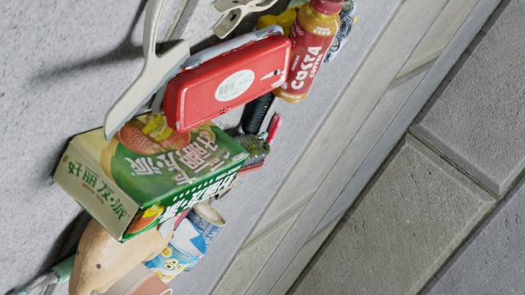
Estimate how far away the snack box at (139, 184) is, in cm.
92.3
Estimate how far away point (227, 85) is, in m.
0.936
